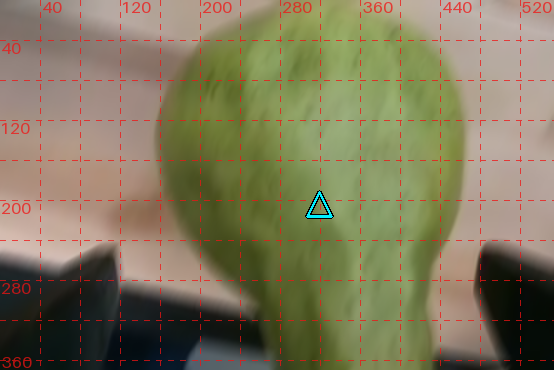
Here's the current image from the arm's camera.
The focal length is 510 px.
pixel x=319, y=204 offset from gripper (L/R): right by 1 millimeter
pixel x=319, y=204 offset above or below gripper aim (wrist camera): up by 18 millimeters
